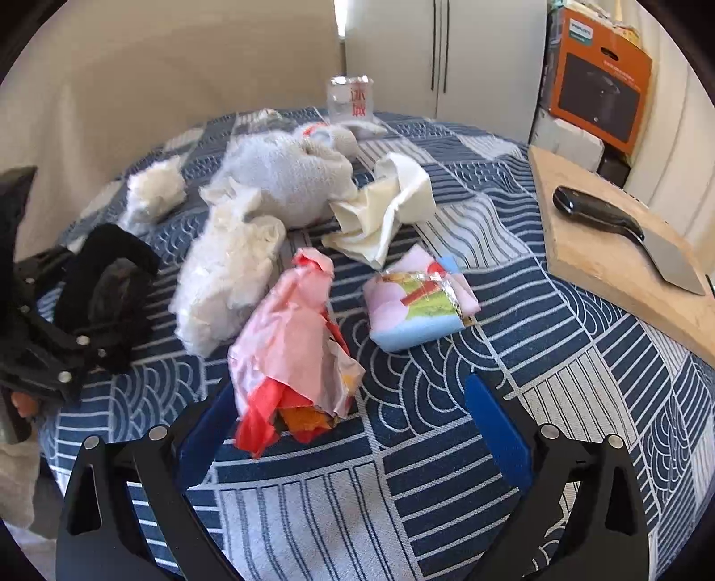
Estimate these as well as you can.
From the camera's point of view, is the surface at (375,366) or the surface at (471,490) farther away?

surface at (375,366)

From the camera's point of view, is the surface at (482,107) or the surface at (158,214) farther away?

surface at (482,107)

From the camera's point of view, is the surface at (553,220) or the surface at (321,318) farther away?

surface at (553,220)

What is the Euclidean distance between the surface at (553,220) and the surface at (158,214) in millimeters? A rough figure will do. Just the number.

343

